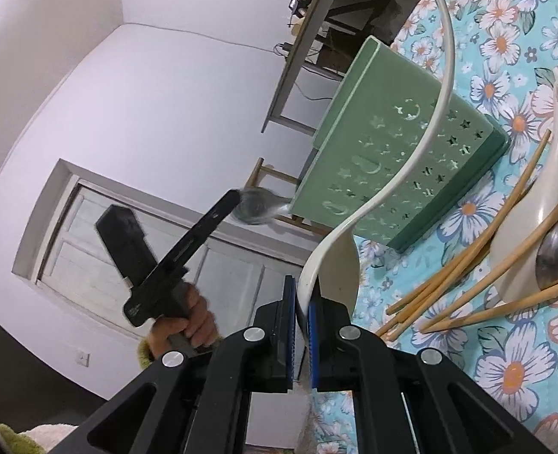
[INFO] pixel [130, 98] camera distance: 1613 mm.
[INFO] 3D distance between pixel [152, 92] and pixel [402, 156]: 2072 mm.
[INFO] further back: pixel [152, 92] or pixel [402, 156]: Pixel [152, 92].
[INFO] pixel [487, 299] distance from lens: 141 mm.
[INFO] viewer distance to pixel [484, 372]: 117 mm.
[INFO] pixel [74, 210] depth value: 1505 mm.
